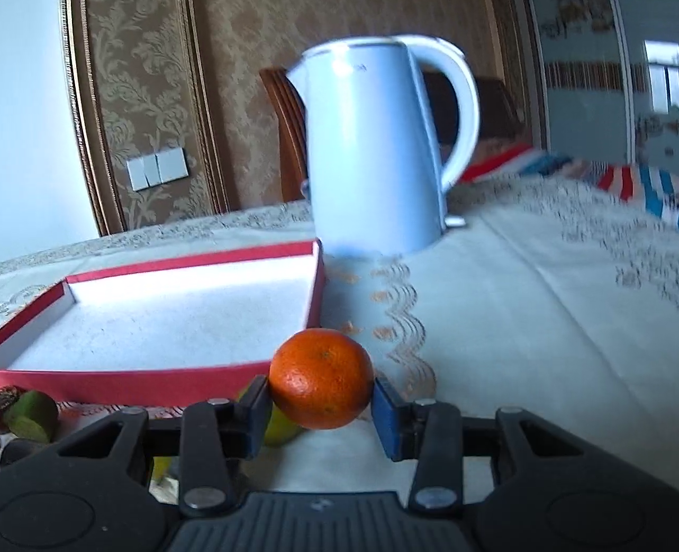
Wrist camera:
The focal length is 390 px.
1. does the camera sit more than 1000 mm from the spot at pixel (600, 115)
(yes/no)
Yes
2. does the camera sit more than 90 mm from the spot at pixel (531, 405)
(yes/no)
Yes
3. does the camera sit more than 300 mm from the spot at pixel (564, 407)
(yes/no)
No
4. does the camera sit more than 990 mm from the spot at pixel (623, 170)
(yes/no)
Yes
